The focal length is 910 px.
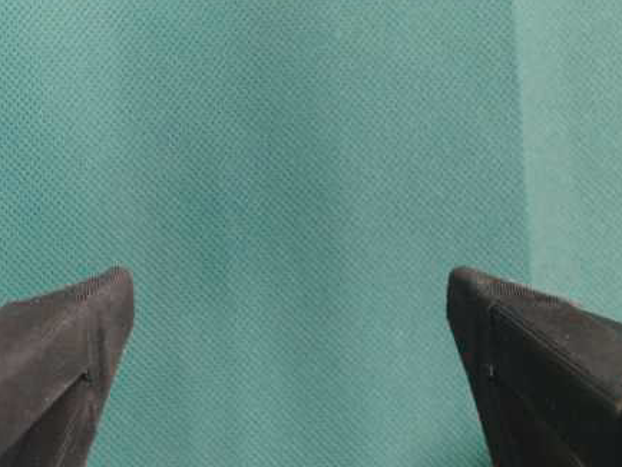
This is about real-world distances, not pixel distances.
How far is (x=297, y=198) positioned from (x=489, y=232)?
0.155 feet

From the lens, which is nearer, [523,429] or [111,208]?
[523,429]

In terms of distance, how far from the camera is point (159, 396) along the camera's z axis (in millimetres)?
219

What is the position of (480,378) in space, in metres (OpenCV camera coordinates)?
(0.027, 0.023, 0.148)

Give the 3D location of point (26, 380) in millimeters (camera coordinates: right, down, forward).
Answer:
(-36, 19, 114)

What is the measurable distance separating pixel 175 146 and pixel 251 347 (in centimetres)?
5.2

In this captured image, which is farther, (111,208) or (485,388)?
(111,208)

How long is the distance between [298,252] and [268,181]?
19 millimetres

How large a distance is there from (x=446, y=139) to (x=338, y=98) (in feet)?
0.092

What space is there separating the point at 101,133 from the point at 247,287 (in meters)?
0.051

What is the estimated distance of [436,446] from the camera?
0.223 meters

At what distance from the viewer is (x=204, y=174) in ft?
0.724

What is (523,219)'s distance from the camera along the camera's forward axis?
0.738 feet

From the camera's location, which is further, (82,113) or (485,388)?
(82,113)

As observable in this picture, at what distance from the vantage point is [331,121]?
22.2 centimetres

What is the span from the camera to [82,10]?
219mm

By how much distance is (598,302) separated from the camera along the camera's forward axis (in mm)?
226

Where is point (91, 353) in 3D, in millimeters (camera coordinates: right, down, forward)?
(-35, 19, 142)

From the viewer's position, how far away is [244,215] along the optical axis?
0.221 m

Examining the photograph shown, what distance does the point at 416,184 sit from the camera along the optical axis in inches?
8.80

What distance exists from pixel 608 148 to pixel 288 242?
0.081m
